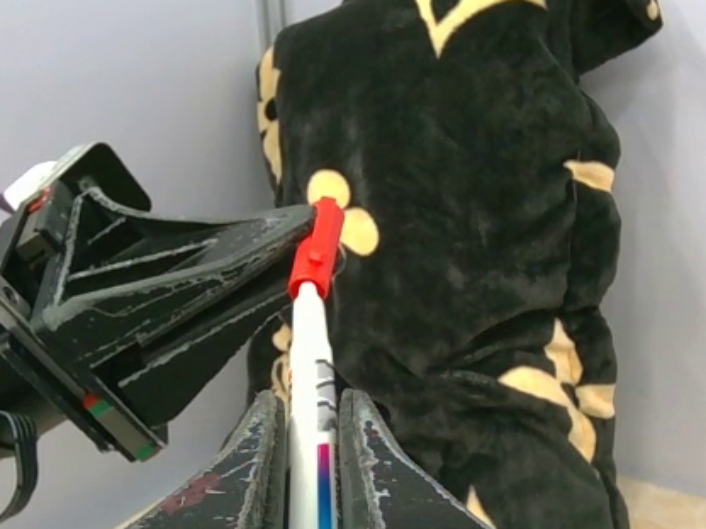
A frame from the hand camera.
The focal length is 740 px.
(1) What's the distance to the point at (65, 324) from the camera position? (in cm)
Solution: 21.2 cm
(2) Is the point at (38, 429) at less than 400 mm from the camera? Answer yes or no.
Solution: yes
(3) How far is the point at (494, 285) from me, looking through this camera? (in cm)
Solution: 60.0 cm
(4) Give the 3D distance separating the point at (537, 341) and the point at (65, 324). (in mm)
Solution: 470 mm
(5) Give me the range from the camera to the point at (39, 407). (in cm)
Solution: 24.4 cm
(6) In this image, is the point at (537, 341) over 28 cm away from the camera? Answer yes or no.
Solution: yes
